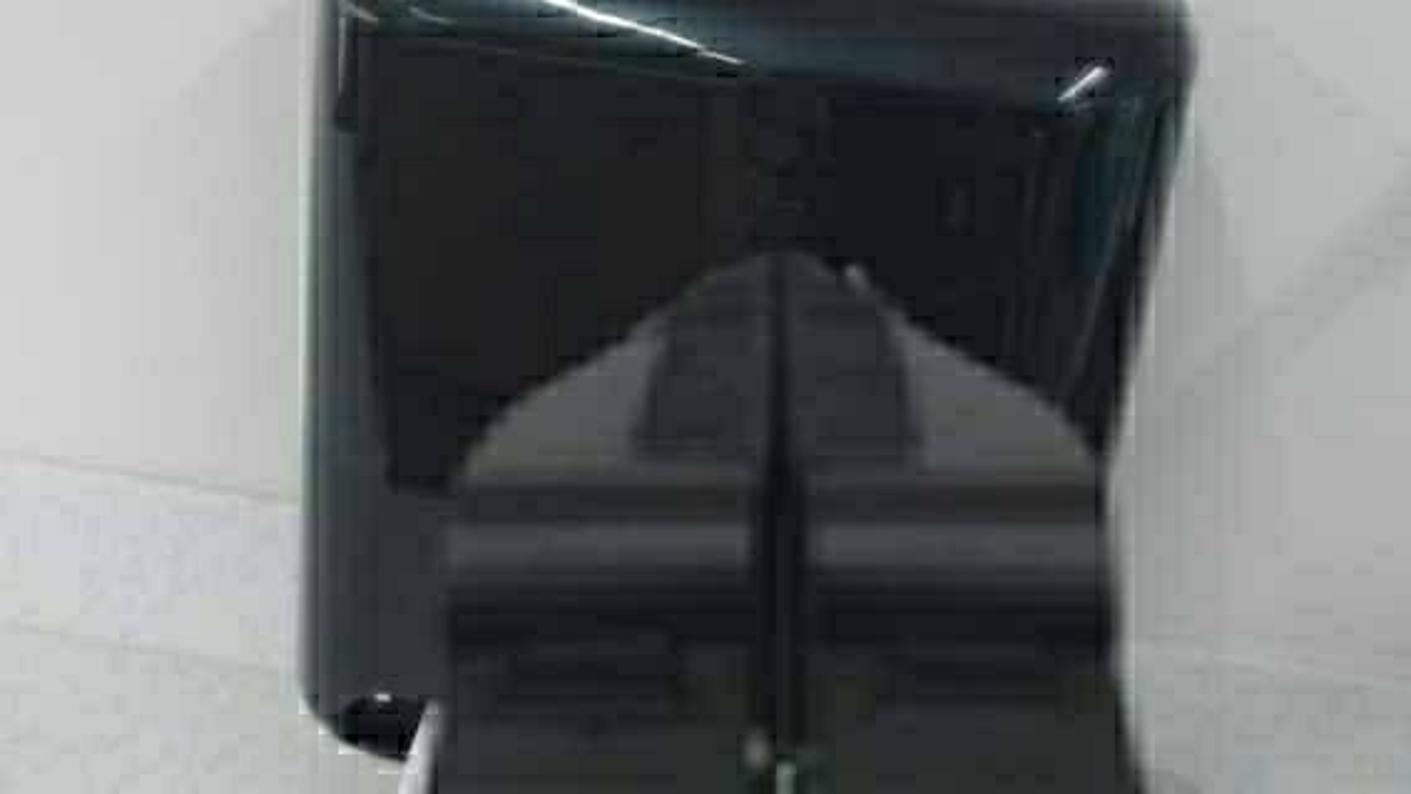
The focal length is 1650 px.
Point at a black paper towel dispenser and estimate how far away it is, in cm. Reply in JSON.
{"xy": [750, 150], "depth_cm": 53.5}
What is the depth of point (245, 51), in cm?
70.6
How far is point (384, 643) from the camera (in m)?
0.596
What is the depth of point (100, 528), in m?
0.783
